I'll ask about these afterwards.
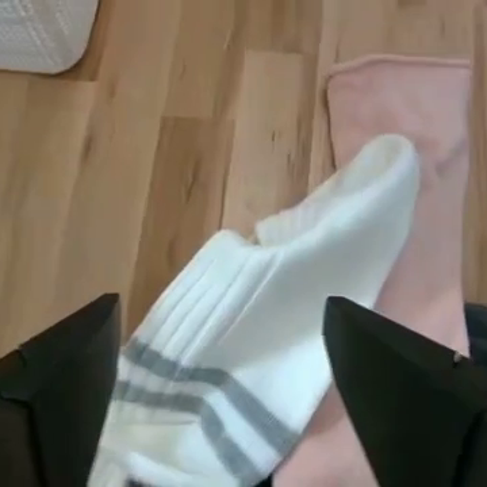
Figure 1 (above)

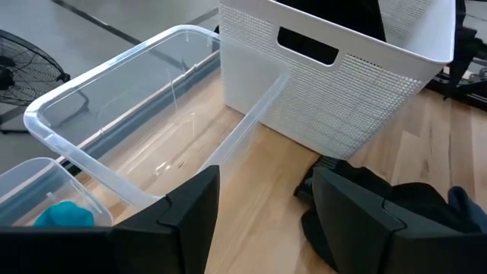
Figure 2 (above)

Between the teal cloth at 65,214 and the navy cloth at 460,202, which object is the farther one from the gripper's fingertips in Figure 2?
navy cloth
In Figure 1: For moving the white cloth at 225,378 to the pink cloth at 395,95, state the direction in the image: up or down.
up
